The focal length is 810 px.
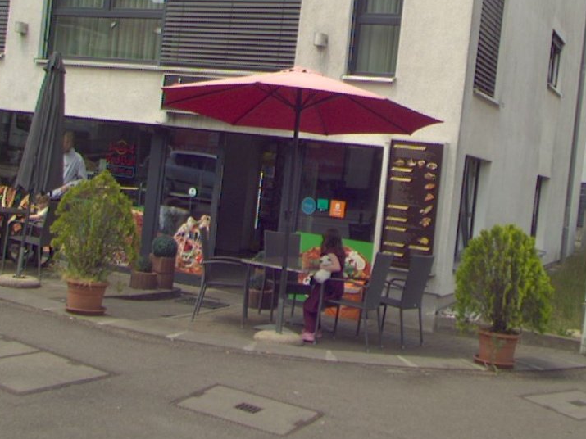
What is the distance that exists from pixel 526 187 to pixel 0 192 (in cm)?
850

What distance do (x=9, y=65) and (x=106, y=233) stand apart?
659 cm

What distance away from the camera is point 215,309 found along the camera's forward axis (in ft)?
33.6

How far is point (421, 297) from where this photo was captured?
849cm

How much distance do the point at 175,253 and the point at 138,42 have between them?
335 cm

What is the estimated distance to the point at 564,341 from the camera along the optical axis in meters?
8.85

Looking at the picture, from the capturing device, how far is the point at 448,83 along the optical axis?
9436mm

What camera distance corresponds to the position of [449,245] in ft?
31.0

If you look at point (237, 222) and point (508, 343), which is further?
point (237, 222)

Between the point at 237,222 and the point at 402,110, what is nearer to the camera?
the point at 402,110

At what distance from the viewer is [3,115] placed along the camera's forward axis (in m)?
13.7

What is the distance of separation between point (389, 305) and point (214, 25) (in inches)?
185

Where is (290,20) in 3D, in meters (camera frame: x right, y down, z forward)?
(-0.02, -2.52, 10.51)

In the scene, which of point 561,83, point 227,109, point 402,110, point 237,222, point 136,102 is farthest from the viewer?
point 237,222

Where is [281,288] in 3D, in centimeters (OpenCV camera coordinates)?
(-12, 72, 888)

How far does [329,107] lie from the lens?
8608 millimetres

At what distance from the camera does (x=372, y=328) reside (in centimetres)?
943

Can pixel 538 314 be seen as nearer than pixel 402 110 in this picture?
Yes

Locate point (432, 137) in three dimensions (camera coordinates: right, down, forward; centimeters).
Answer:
(167, -95, 956)

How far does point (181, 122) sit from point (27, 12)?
3387 millimetres

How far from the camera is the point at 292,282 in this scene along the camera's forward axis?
30.4 feet

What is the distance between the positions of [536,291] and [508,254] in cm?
37

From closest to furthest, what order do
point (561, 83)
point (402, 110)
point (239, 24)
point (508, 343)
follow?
point (508, 343) → point (402, 110) → point (239, 24) → point (561, 83)
